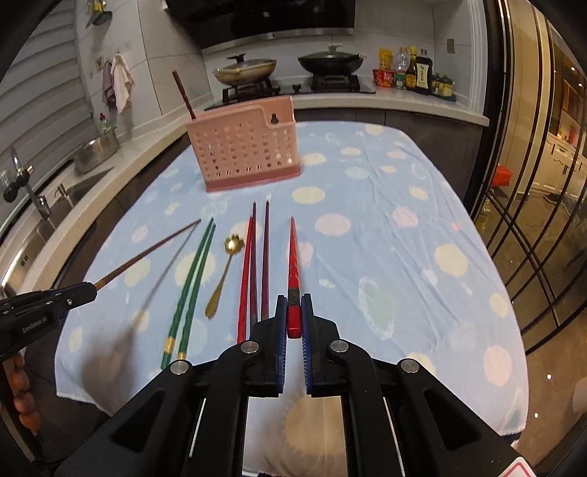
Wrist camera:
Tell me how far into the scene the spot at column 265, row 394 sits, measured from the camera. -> Close to 6.4 cm.
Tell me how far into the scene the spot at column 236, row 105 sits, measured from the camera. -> Close to 34.6 cm.
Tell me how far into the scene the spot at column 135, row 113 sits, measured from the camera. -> Close to 73.1 cm.
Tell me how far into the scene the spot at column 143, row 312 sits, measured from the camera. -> Close to 23.6 cm.
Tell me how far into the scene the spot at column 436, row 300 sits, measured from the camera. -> Close to 21.2 cm.
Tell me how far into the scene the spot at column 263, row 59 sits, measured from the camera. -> Close to 82.5 cm.
